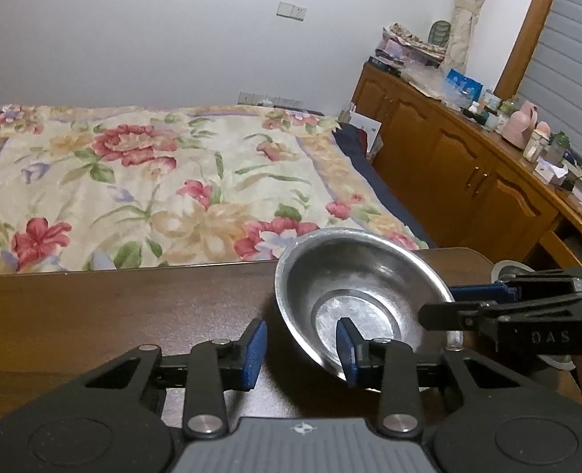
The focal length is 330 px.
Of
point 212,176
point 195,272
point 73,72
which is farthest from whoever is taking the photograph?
point 73,72

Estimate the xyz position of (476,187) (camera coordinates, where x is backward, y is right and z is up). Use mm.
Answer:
(-1266, 803, 220)

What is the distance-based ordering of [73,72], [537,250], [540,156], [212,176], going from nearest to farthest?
[212,176] < [537,250] < [540,156] < [73,72]

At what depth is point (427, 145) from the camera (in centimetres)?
153.6

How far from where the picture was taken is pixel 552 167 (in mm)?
1013

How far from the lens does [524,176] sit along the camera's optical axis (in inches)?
41.23

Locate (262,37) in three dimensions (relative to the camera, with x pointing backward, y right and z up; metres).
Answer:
(-1.695, -0.178, 1.177)

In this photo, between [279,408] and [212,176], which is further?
[212,176]

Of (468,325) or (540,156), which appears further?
(540,156)

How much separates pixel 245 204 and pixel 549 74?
1.747m

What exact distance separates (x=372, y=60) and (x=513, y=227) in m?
1.439

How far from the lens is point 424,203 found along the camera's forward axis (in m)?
1.586

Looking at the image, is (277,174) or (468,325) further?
(277,174)

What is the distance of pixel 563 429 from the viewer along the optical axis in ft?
0.136

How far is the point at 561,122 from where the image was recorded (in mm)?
1202

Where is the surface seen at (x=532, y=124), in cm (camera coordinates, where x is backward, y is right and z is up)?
(-117.4, 111.6, 54.3)

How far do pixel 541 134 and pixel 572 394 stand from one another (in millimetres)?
1371

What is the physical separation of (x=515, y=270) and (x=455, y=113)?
54.60 inches

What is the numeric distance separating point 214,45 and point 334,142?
3.468ft

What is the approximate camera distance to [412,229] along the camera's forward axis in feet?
3.050

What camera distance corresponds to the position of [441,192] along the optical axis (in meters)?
1.461

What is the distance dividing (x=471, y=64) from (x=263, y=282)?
2091 mm

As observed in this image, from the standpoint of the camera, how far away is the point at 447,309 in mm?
188
